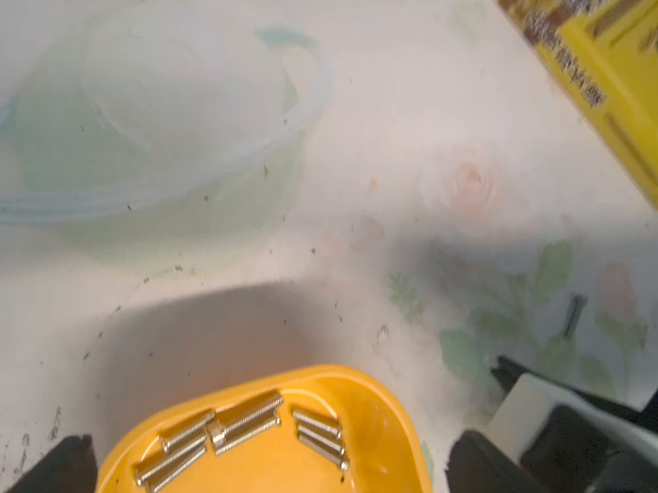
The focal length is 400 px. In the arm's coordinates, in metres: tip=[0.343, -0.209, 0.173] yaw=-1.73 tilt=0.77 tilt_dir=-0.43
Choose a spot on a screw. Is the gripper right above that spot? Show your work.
Screw: pixel (193, 456)
Where the gripper would land: (202, 370)
Error right in the picture ≈ -0.004 m
Error up in the picture ≈ -0.044 m
Picture right, in the arm's axes = (cos(yaw), sin(yaw)) = (cos(-1.73), sin(-1.73)) = (-0.159, -0.987)
Picture up, in the arm's axes = (-sin(yaw), cos(yaw)) = (0.987, -0.159)
Move = error right · picture right + error up · picture up = -0.004 · (-0.159, -0.987) + (-0.044) · (0.987, -0.159) = (-0.043, 0.011) m
Target = tip + move = (0.343, -0.209) + (-0.043, 0.011) = (0.300, -0.198) m
Length of the move = √((-0.043)² + 0.011²) = 0.044 m
Lined up (within 0.02 m)? 0.044 ≥ 0.02, so no
